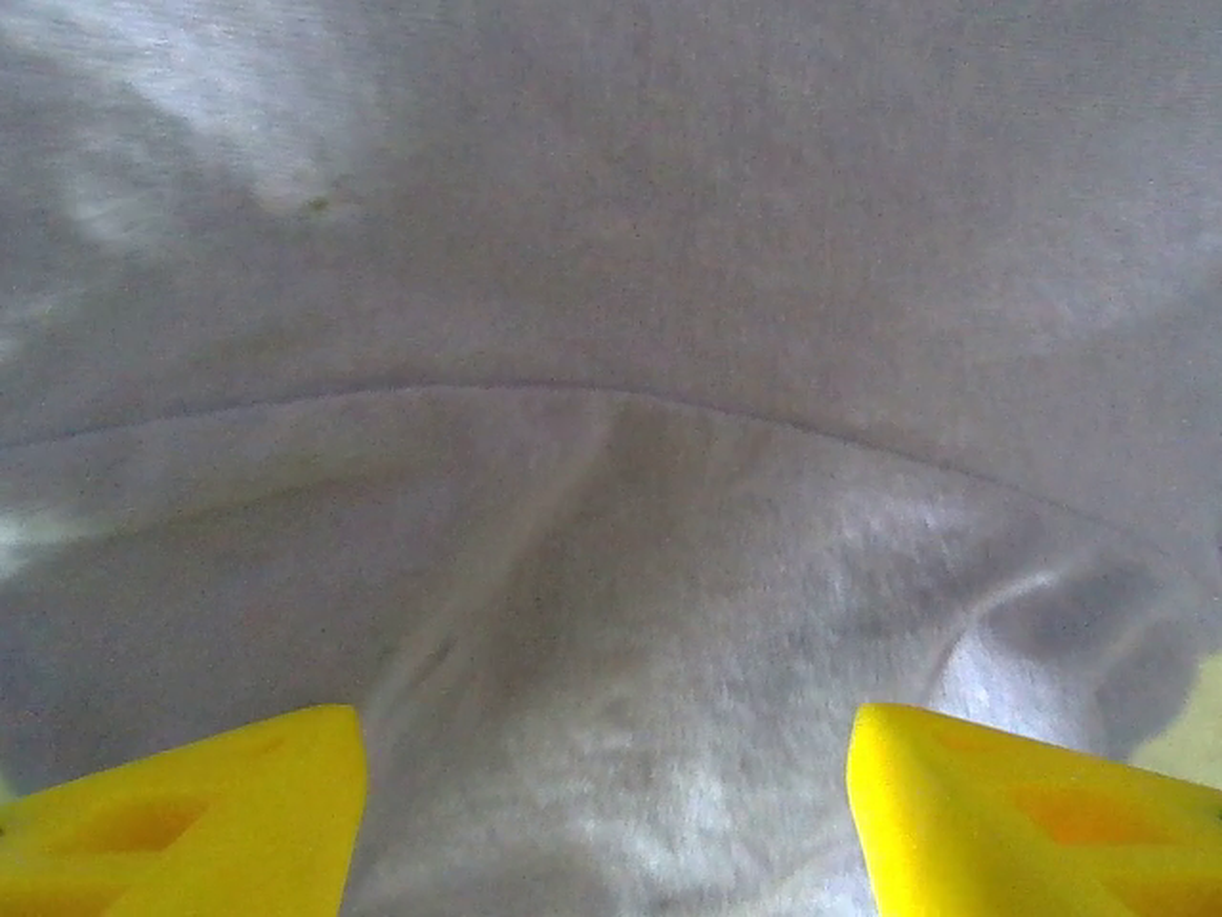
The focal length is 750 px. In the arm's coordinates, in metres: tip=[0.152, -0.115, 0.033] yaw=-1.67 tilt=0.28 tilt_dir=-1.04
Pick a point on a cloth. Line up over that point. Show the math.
Cloth: at (608, 392)
Where the gripper would land: (577, 667)
Gap right in the image ≈ 0.004 m
Gap up in the image ≈ 0.041 m
Image right, in the arm's axes = (cos(yaw), sin(yaw)) = (cos(-1.67), sin(-1.67)) = (-0.099, -0.995)
Image up, in the arm's axes = (-sin(yaw), cos(yaw)) = (0.995, -0.099)
Move = gap right * image right + gap up * image up = 0.004 * (-0.099, -0.995) + 0.041 * (0.995, -0.099) = (0.040, -0.008) m
New position = tip + move = (0.152, -0.115) + (0.040, -0.008) = (0.192, -0.123) m
Length of the move = sqrt(0.040^2 + (-0.008)^2) = 0.041 m
Lined up already (within 0.02 m)? 0.041 >= 0.02, so no
